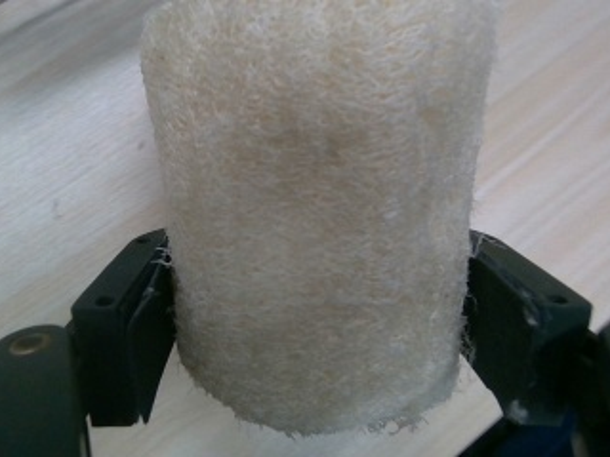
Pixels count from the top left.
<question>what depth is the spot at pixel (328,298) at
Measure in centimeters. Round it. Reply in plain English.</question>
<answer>The picture puts the spot at pixel (328,298) at a depth of 7 cm.</answer>
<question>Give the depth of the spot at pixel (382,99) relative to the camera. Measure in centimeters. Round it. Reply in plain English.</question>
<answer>Relative to the camera, the spot at pixel (382,99) sits at a depth of 6 cm.</answer>
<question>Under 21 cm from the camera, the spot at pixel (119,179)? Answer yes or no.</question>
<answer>yes</answer>
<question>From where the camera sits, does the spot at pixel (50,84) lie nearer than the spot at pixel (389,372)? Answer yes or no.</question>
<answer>no</answer>
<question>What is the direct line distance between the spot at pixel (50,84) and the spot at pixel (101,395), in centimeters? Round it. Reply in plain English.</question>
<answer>Straight-line distance, the spot at pixel (50,84) to the spot at pixel (101,395): 9 cm.</answer>
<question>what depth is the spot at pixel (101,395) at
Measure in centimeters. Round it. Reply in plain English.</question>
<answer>Measured from the camera, the spot at pixel (101,395) is 7 cm away.</answer>
